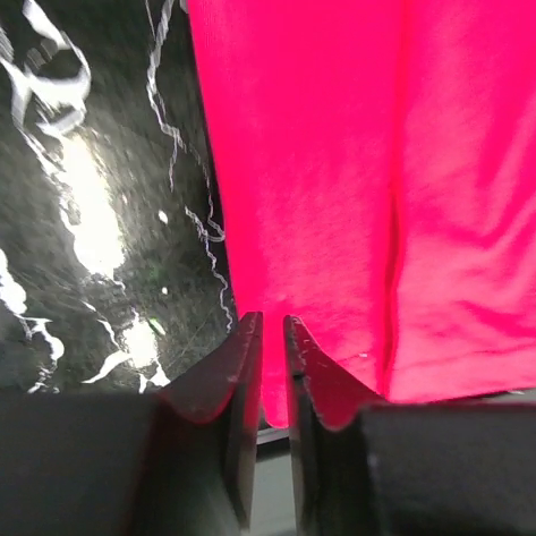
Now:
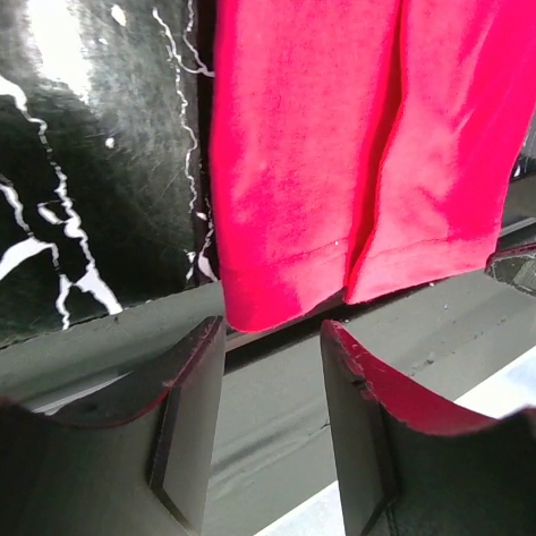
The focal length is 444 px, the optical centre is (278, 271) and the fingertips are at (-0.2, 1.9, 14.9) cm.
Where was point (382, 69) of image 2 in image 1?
[384, 212]
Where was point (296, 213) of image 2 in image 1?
[317, 331]
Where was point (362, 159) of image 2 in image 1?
[379, 284]
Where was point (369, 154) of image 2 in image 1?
[385, 281]
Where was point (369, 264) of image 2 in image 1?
[401, 375]
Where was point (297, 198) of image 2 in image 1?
[316, 320]
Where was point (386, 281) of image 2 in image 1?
[430, 390]
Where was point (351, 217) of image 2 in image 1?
[376, 332]
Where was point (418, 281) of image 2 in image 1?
[475, 392]
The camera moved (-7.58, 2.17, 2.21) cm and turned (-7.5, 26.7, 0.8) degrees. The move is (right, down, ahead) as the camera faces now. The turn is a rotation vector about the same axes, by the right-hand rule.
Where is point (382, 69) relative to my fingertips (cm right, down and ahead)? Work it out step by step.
In image 1: (384, 212)
Lens distortion: small
Corrected for the turn = (384, 212) rotated by (7.5, -26.7, -0.8) degrees = (172, 150)
Parallax in x = 172 - 382 = -210 px
Pixels from centre = 172 - 278 = -106 px
Depth = (focal length · move right - pixels from centre · move ahead) / parallax = (444 · (-7.58) - (-106) · 2.21) / (-210) = (-3365.52 - (-234.26)) / (-210) = -3131.26 / (-210) = 14.9 cm
Right of the camera = (x - centre x) · depth / focal length = (382 - 278) · 14.9 / 444 = 3.5 cm
Down from the camera = (y - centre y) · depth / focal length = (69 - 271) · 14.9 / 444 = -6.8 cm
From the fingertips = (right, down, depth) - fingertips = (3.5, -6.8, 14.9) - (-0.2, 1.9, 14.9) = (3.7, -8.7, 0.0) cm
Would the fingertips close on that exact spot? no
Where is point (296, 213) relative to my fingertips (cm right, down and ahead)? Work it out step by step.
In image 1: (317, 331)
Lens distortion: small
Corrected for the turn = (317, 331) rotated by (7.5, -26.7, -0.8) degrees = (102, 275)
Parallax in x = 102 - 296 = -194 px
Pixels from centre = 102 - 278 = -176 px
Depth = (focal length · move right - pixels from centre · move ahead) / parallax = (444 · (-7.58) - (-176) · 2.21) / (-194) = (-3365.52 - (-388.96)) / (-194) = -2976.56 / (-194) = 15.3 cm
Right of the camera = (x - centre x) · depth / focal length = (296 - 278) · 15.3 / 444 = 0.6 cm
Down from the camera = (y - centre y) · depth / focal length = (213 - 271) · 15.3 / 444 = -2.0 cm
From the fingertips = (right, down, depth) - fingertips = (0.6, -2.0, 15.3) - (-0.2, 1.9, 14.9) = (0.8, -3.9, 0.4) cm
Would the fingertips close on that exact spot? no
